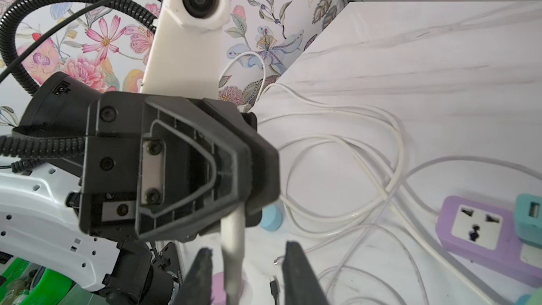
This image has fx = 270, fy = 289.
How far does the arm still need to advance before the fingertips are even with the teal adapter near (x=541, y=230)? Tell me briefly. About 8.8 cm, forward only.
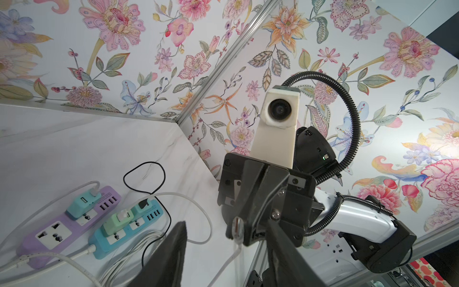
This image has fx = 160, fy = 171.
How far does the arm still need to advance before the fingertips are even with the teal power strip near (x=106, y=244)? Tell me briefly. About 13.3 cm, forward only.
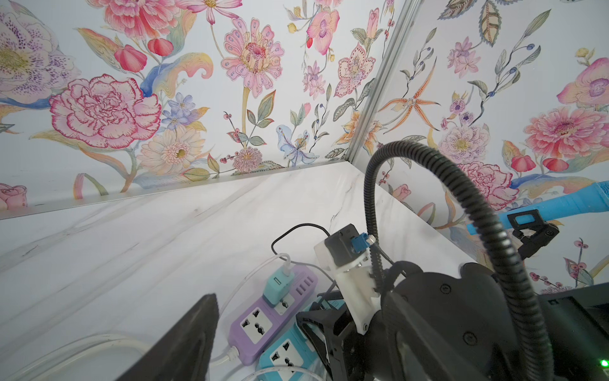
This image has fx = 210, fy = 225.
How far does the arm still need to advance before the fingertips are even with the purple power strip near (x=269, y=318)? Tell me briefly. About 13.0 cm, forward only.
